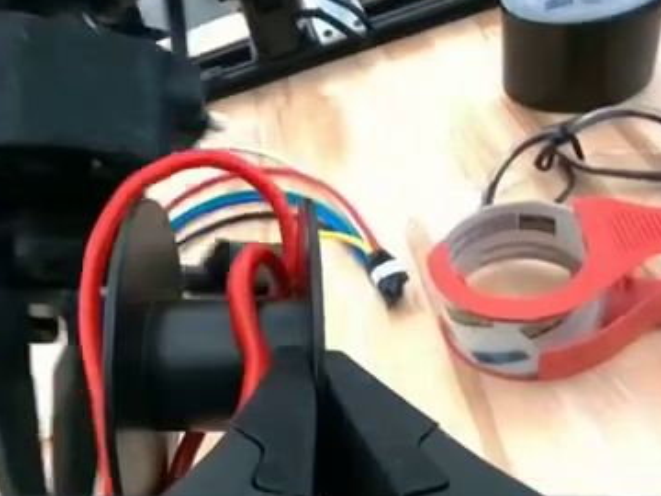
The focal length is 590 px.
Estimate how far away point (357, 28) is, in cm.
56.1
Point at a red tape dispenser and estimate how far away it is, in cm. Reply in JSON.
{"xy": [535, 337], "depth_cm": 28.6}
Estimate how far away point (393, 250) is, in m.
0.40
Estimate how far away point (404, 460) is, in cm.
6.5
